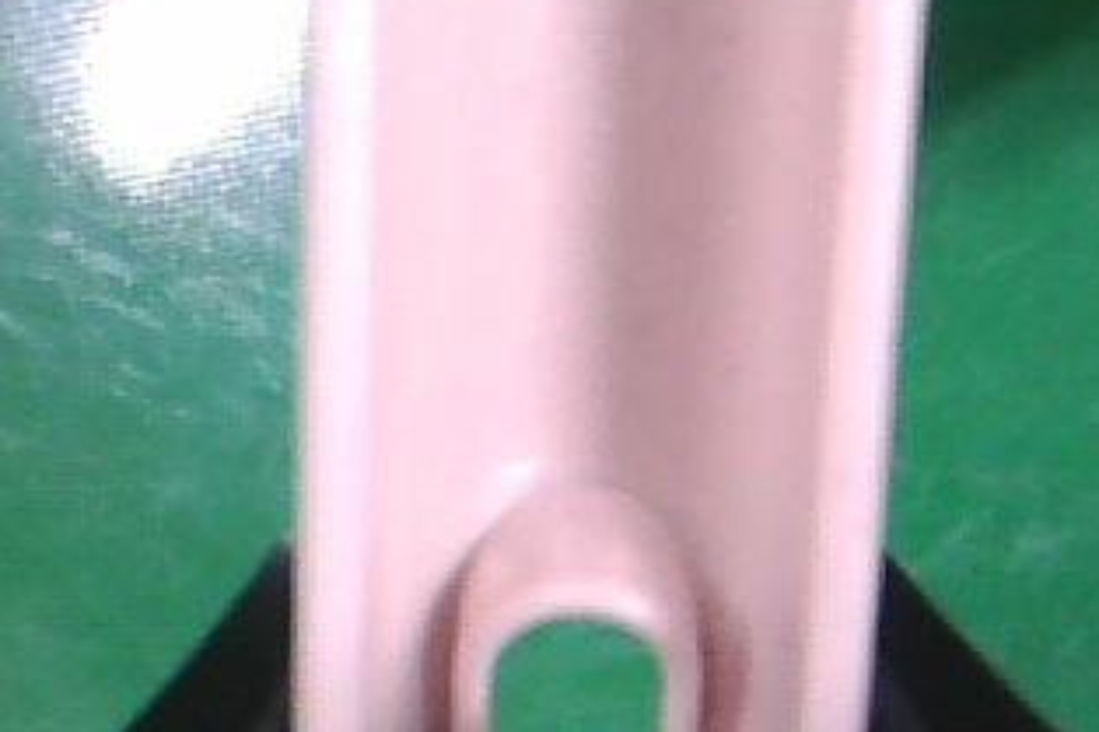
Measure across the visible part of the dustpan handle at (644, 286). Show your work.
Physical size ≈ 3.2 cm
Edge pixels: (304, 285), (896, 288)
Size in the image = sqrt((896 - 304)^2 + (288 - 285)^2) = 592 px
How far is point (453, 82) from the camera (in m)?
0.106
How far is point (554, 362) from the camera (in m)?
0.112
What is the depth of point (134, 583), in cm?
20.5
